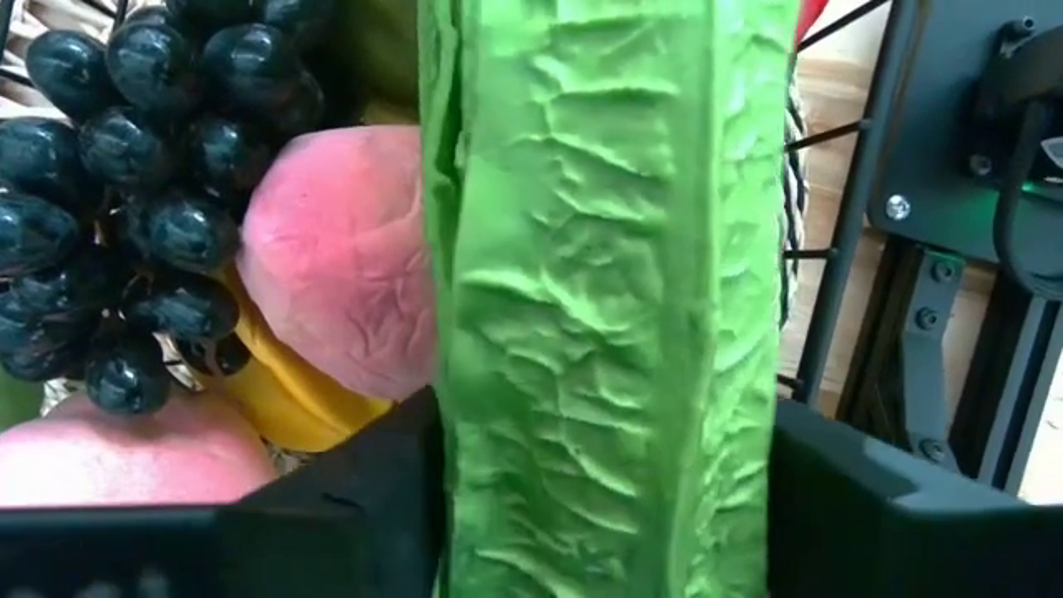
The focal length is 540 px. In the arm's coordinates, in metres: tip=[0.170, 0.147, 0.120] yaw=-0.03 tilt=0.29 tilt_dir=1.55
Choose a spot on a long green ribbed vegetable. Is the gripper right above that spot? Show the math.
Long green ribbed vegetable: at (598, 284)
Spot straight below the gripper: (594, 390)
Gap right in the picture: about -0.004 m
Gap up in the picture: about 0.023 m
Picture right, in the arm's axes = (cos(yaw), sin(yaw)) = (cos(-0.03), sin(-0.03)) = (1.000, -0.030)
Picture up, in the arm's axes = (-sin(yaw), cos(yaw)) = (0.030, 1.000)
Move = gap right * picture right + gap up * picture up = -0.004 * (1.000, -0.030) + 0.023 * (0.030, 1.000) = (-0.003, 0.023) m
Goal = tip + move = (0.170, 0.147) + (-0.003, 0.023) = (0.167, 0.170) m
Length of the move = sqrt((-0.003)^2 + 0.023^2) = 0.023 m
Lined up (within 0.02 m)? 0.023 >= 0.02, so no
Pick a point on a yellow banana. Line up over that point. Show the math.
Yellow banana: at (299, 399)
Spot straight below the gripper: (594, 390)
Gap right in the picture: about -0.081 m
Gap up in the picture: about -0.014 m
Picture right, in the arm's axes = (cos(yaw), sin(yaw)) = (cos(-0.03), sin(-0.03)) = (1.000, -0.030)
Picture up, in the arm's axes = (-sin(yaw), cos(yaw)) = (0.030, 1.000)
Move = gap right * picture right + gap up * picture up = -0.081 * (1.000, -0.030) + (-0.014) * (0.030, 1.000) = (-0.081, -0.012) m
Goal = tip + move = (0.170, 0.147) + (-0.081, -0.012) = (0.089, 0.135) m
Length of the move = sqrt((-0.081)^2 + (-0.012)^2) = 0.082 m
Lined up to begin with (within 0.02 m)? 0.082 >= 0.02, so no
